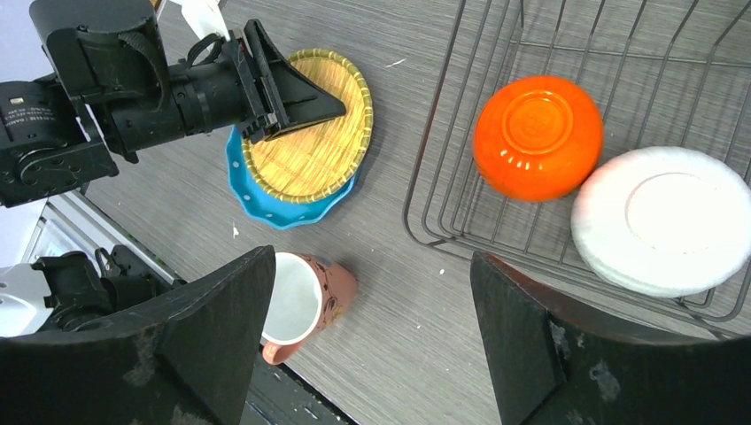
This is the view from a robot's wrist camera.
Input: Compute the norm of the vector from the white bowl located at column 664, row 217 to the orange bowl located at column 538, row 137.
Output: 0.10 m
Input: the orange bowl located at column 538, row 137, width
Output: The orange bowl located at column 538, row 137: about 0.10 m.
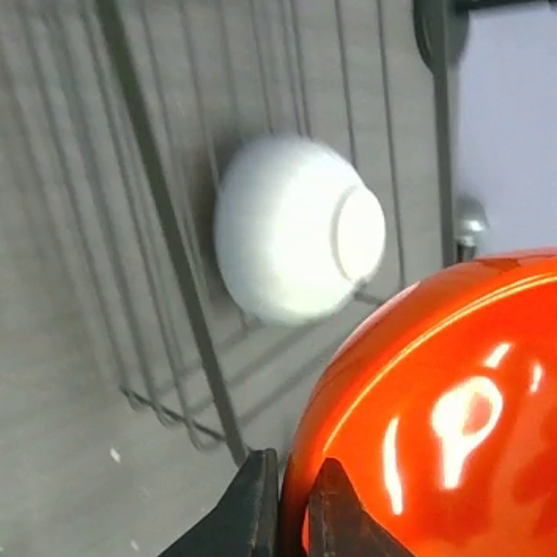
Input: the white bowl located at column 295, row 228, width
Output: The white bowl located at column 295, row 228: about 0.11 m.
